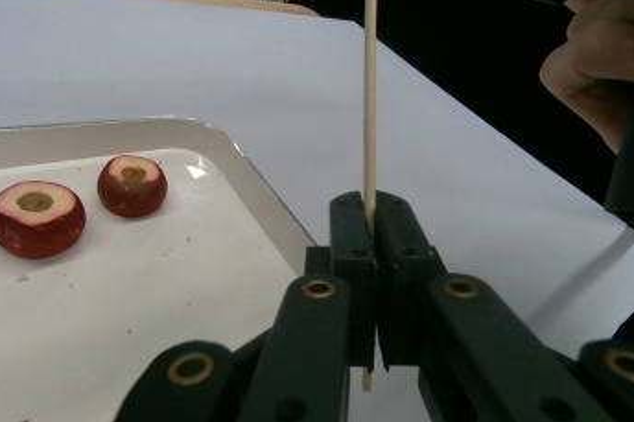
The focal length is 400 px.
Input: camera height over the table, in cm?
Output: 15.2 centimetres
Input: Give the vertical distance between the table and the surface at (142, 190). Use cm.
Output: 1.8 centimetres
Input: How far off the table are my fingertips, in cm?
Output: 8.0 centimetres
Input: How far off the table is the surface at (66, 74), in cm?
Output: 0.0 centimetres
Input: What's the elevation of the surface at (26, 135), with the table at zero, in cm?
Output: 1.6 centimetres
